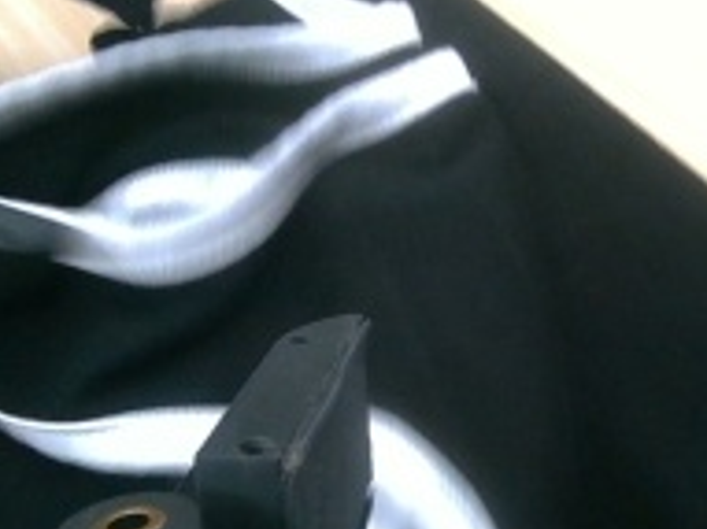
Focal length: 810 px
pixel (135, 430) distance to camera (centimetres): 15.7
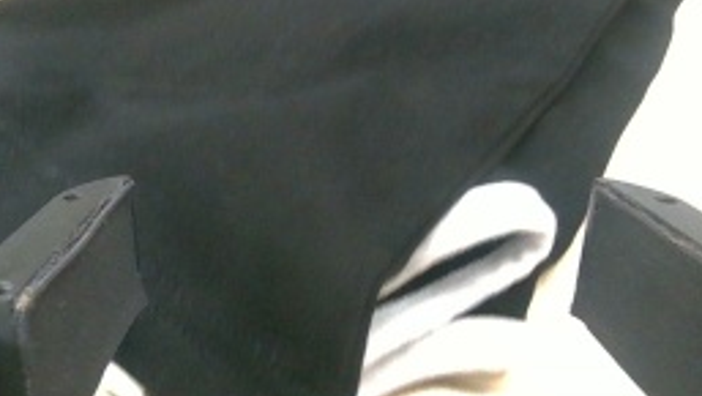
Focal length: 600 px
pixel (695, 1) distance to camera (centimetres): 19.5
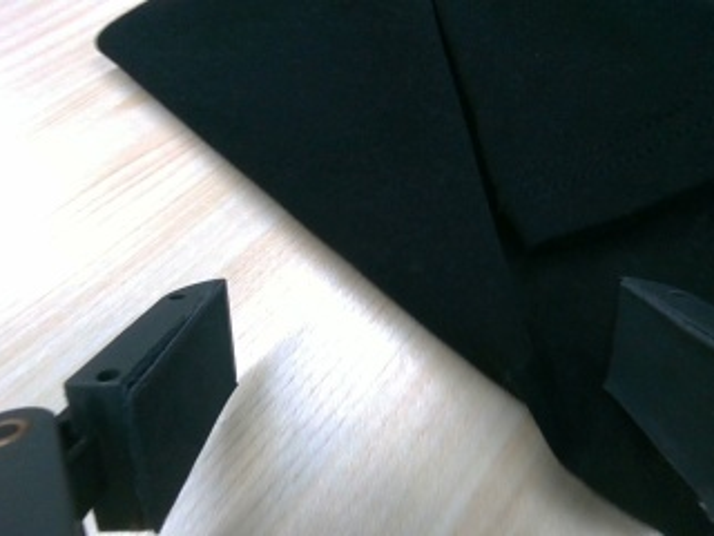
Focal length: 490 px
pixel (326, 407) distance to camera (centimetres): 11.8
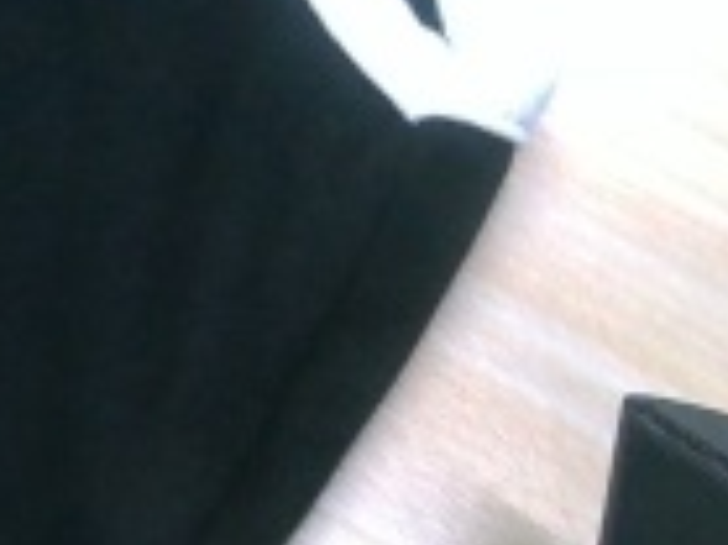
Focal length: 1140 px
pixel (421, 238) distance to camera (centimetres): 13.3
